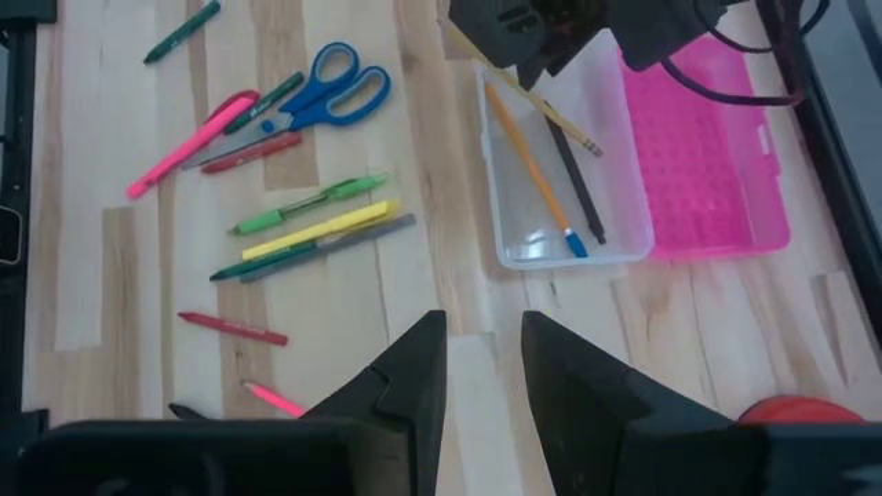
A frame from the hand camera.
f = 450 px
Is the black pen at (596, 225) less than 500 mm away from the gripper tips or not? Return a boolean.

True

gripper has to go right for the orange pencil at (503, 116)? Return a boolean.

True

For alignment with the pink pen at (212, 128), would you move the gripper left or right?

Left for the pink pen at (212, 128).

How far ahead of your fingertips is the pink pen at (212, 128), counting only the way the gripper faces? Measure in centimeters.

30.0 cm from the fingertips.

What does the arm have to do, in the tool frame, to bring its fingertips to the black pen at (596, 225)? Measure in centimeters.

Move 12.6 cm right, 6.3 cm down and 28.7 cm forward.

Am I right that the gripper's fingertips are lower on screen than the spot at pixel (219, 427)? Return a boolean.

False.

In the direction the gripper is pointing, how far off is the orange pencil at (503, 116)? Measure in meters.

Something like 0.340 m.

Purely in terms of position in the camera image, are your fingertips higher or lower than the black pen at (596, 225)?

In the camera image, the fingertips appear lower than the black pen at (596, 225).

